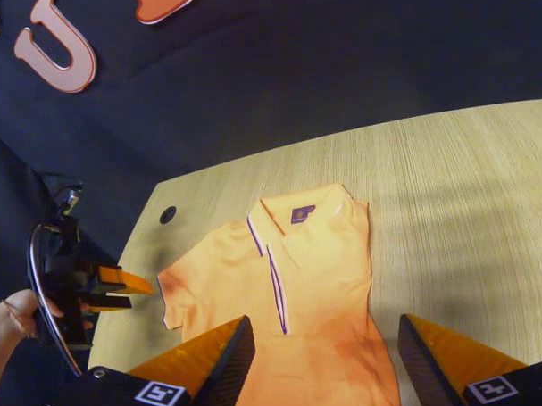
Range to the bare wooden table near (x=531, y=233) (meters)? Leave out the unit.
0.243
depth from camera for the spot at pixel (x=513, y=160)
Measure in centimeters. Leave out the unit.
31.6
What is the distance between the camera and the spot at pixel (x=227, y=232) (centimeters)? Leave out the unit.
50.0
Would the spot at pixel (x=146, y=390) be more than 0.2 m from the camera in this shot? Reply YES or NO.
NO
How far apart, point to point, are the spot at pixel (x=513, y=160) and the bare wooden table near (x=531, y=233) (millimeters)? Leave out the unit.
149
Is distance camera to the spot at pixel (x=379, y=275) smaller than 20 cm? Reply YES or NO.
NO
